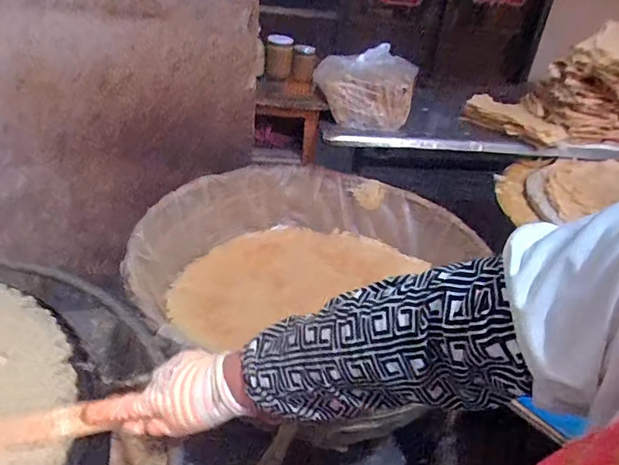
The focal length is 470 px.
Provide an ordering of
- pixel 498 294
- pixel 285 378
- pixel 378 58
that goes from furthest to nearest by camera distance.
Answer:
pixel 378 58 > pixel 285 378 > pixel 498 294

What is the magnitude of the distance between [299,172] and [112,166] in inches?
19.86

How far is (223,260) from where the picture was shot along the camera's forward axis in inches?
44.79

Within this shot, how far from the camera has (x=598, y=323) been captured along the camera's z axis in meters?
0.254

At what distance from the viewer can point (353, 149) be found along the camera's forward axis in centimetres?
124.8

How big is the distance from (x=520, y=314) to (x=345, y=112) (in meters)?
1.019

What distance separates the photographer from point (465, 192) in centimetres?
162.6

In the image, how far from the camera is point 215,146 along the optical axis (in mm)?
1286

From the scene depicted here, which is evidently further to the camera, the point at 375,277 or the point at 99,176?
the point at 99,176

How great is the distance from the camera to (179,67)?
1.099 meters

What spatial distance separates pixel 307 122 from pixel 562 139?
70.4cm

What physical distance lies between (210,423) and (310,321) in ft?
0.492

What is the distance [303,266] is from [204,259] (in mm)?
245

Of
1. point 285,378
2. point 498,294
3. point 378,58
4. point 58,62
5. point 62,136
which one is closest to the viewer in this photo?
point 498,294

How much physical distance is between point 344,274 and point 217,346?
36.9 centimetres

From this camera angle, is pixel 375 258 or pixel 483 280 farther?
pixel 375 258

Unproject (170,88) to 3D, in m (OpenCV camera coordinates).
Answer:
(-0.338, -0.348, 1.136)

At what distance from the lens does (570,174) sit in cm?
114.0

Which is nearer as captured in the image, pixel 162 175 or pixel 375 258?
pixel 375 258

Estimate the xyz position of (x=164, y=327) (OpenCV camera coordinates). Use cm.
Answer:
(-23.3, 15.2, 75.2)

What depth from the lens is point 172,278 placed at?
104.3cm

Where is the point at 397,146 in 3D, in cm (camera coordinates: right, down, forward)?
(23.3, -22.9, 124.6)

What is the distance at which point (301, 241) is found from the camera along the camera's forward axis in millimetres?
1252
